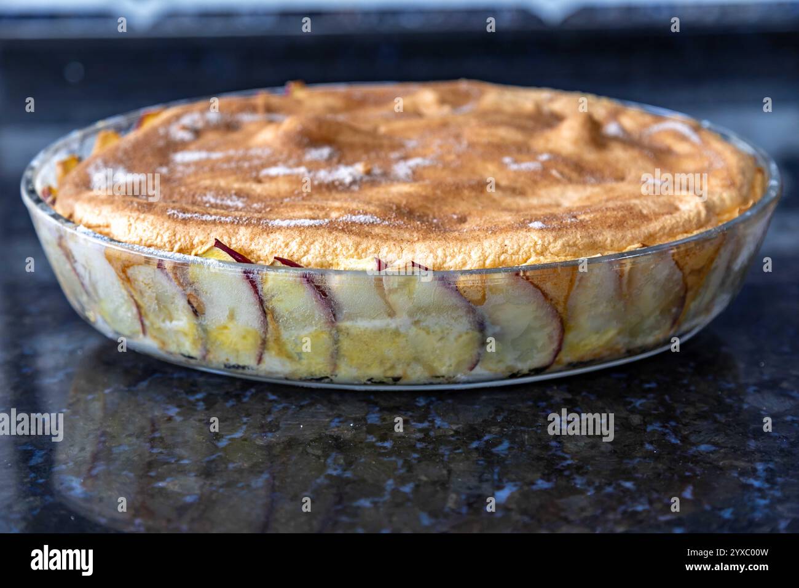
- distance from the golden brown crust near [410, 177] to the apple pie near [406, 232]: 0.085 m
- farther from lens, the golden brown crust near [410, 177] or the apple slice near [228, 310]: The golden brown crust
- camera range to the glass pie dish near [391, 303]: 0.515 m
